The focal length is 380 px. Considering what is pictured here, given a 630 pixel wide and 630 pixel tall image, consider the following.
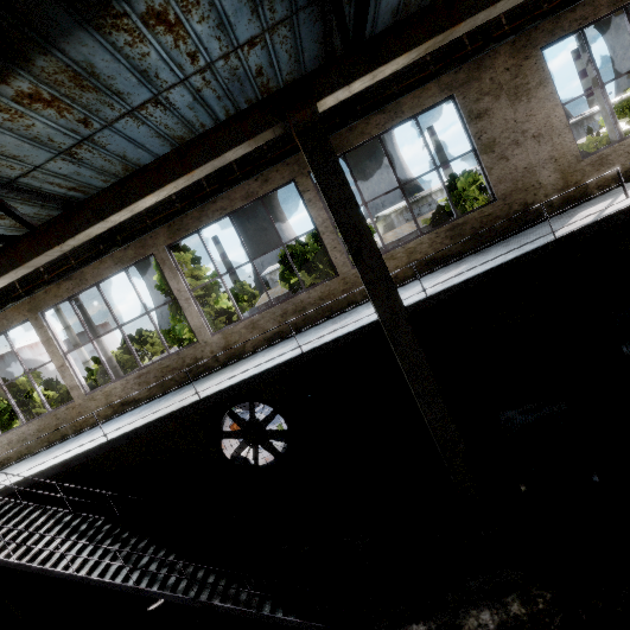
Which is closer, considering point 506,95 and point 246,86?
point 246,86

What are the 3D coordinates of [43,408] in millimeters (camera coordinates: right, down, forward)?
(-31593, 10903, 42582)

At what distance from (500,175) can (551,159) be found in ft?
3.76

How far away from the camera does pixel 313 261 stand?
936 inches

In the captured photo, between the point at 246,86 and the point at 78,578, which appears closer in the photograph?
the point at 78,578

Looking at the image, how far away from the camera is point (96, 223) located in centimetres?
659

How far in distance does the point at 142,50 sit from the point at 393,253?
252 inches

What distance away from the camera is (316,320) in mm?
9792

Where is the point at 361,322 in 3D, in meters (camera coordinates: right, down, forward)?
(0.91, 0.15, 7.62)

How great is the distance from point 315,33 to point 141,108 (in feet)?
12.1

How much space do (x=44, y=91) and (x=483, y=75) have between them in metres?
8.76

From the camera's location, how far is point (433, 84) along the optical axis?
888cm

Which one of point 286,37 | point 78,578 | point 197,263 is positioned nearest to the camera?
point 78,578

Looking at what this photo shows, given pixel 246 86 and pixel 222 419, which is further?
pixel 222 419

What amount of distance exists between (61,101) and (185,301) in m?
5.03

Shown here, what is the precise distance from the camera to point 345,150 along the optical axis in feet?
30.0

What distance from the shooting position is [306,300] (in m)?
9.72

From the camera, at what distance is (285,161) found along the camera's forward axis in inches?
364

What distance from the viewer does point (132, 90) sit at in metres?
6.52

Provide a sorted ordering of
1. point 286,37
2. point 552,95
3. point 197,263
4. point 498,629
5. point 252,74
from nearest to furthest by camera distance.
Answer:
point 498,629 < point 286,37 < point 252,74 < point 552,95 < point 197,263

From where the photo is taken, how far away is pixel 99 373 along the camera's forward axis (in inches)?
2206

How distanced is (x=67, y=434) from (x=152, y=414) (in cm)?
434

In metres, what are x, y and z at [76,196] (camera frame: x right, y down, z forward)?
(-5.84, -2.90, 9.05)
